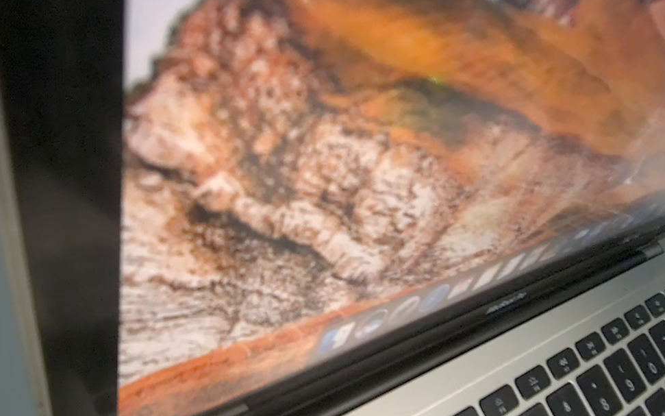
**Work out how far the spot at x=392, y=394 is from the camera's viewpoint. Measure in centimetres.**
13.7 cm

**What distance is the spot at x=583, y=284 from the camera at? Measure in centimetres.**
21.2 cm

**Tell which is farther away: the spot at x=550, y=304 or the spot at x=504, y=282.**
the spot at x=550, y=304

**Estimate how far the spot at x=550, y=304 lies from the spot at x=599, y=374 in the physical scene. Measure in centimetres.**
2.8 cm

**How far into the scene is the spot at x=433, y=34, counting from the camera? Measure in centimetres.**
6.8 cm

